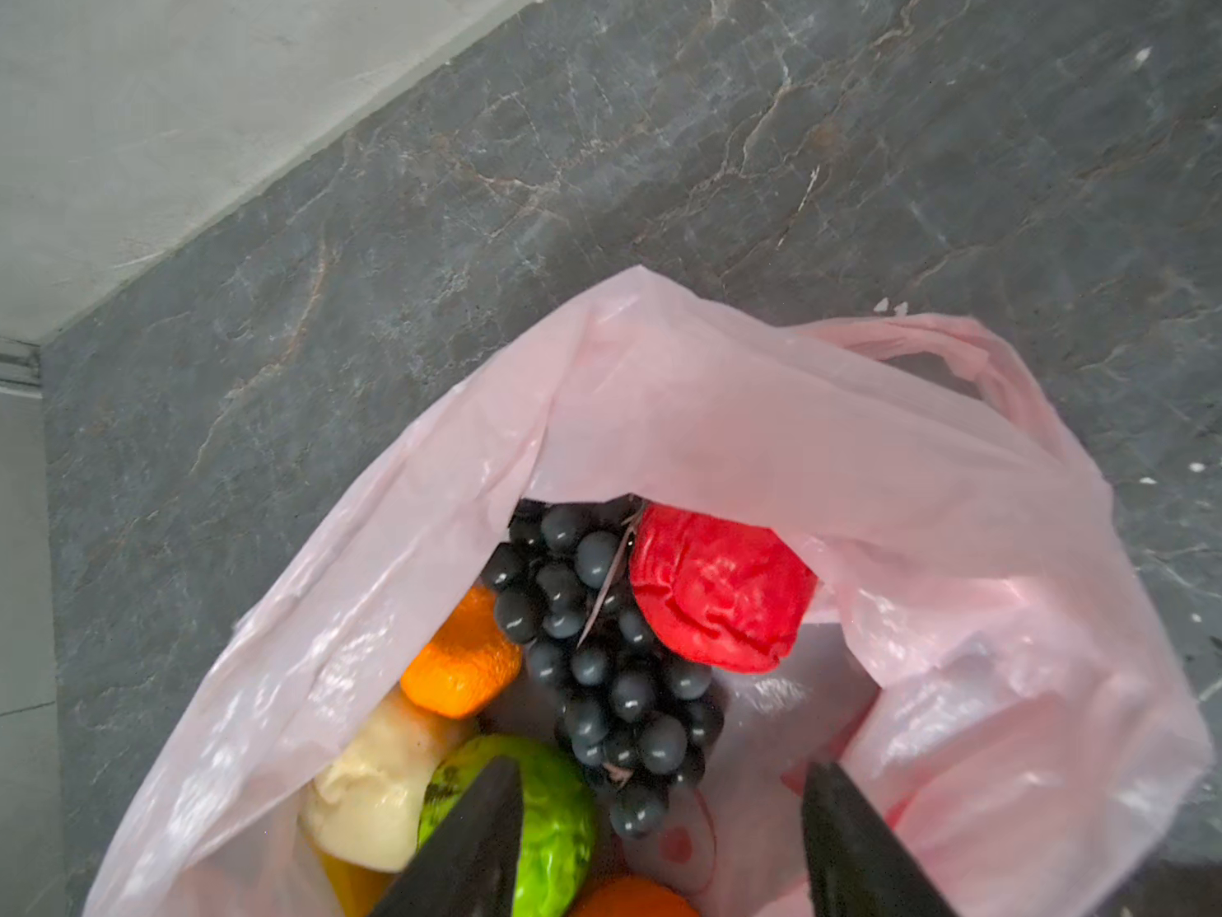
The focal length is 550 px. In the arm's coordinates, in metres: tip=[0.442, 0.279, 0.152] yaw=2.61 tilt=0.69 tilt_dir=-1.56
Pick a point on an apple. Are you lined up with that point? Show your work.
Apple: pixel (719, 587)
Spot straight below the gripper: (763, 668)
Offset right in the picture ≈ -0.011 m
Offset up in the picture ≈ 0.023 m
Picture right, in the arm's axes = (cos(yaw), sin(yaw)) = (cos(2.61), sin(2.61)) = (-0.862, 0.507)
Picture up, in the arm's axes = (-sin(yaw), cos(yaw)) = (-0.507, -0.862)
Move = offset right × picture right + offset up × picture up = -0.011 × (-0.862, 0.507) + 0.023 × (-0.507, -0.862) = (-0.002, -0.025) m
New position = tip + move = (0.442, 0.279) + (-0.002, -0.025) = (0.440, 0.254) m
Distance to move = √((-0.002)² + (-0.025)²) = 0.025 m
Lined up (within 0.02 m)? 0.025 ≥ 0.02, so no
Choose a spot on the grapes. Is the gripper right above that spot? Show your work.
Grapes: pixel (598, 660)
Spot straight below the gripper: (763, 668)
Offset right in the picture ≈ -0.065 m
Offset up in the picture ≈ -0.004 m
Picture right, in the arm's axes = (cos(yaw), sin(yaw)) = (cos(2.61), sin(2.61)) = (-0.862, 0.507)
Picture up, in the arm's axes = (-sin(yaw), cos(yaw)) = (-0.507, -0.862)
Move = offset right × picture right + offset up × picture up = -0.065 × (-0.862, 0.507) + (-0.004) × (-0.507, -0.862) = (0.058, -0.030) m
New position = tip + move = (0.442, 0.279) + (0.058, -0.030) = (0.500, 0.249) m
Distance to move = √(0.058² + (-0.030)²) = 0.065 m
Lined up (within 0.02 m)? 0.065 ≥ 0.02, so no
